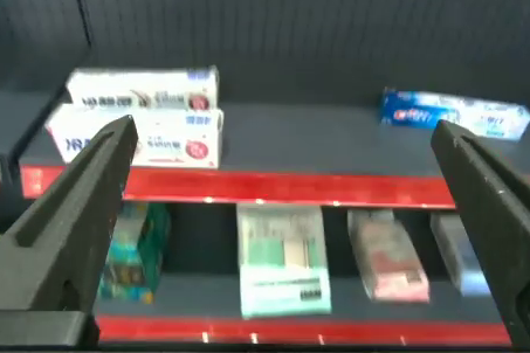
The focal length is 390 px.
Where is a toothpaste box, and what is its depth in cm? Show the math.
Position in the image: (496, 119)
Edge pixels: (381, 104), (527, 124)
Apparent size = sqrt((527 - 381)^2 + (124 - 104)^2) = 147 px
Physical size ≈ 19.2 cm
Distance = focal length * physical size / apparent size = 390 * 19.2 / 147 = 50.9 cm
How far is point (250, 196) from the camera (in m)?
0.481
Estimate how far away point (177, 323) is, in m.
0.770
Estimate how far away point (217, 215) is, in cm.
93.5
